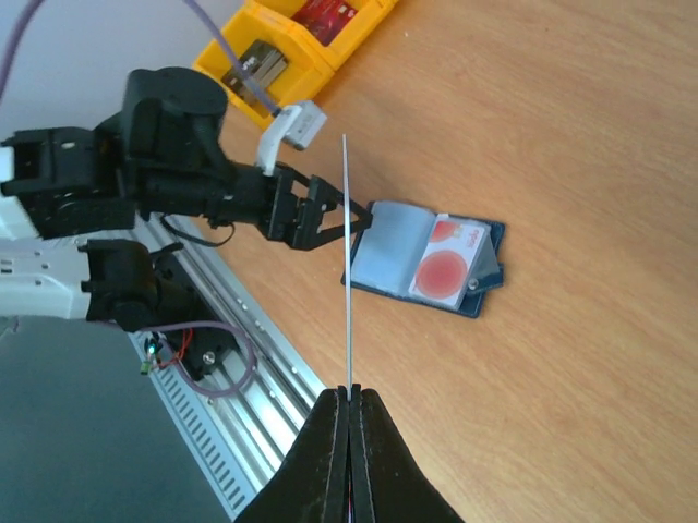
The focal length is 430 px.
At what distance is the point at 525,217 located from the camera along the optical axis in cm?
43.2

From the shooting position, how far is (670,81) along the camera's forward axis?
0.418m

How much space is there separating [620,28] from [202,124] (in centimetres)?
45.0

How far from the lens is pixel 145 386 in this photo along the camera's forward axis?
0.551 metres

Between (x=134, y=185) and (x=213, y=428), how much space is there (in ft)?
0.982

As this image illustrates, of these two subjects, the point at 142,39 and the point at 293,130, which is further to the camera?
the point at 142,39

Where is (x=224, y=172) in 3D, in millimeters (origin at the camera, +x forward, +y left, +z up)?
(360, 102, 72)

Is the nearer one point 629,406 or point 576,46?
point 629,406

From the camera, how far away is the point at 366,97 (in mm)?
566

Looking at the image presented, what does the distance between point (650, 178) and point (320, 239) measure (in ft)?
1.029

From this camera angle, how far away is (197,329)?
53.3 cm

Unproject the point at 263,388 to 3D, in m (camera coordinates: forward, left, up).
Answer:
(0.487, 0.094, -0.148)

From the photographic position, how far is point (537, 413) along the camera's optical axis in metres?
0.372

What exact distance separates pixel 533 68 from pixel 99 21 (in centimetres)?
56.7

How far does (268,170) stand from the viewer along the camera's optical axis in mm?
389

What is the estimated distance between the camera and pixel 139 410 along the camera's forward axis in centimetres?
54.3

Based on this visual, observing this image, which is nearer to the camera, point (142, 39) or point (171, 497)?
point (171, 497)

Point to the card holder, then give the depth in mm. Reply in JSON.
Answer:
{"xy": [425, 256], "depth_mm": 446}
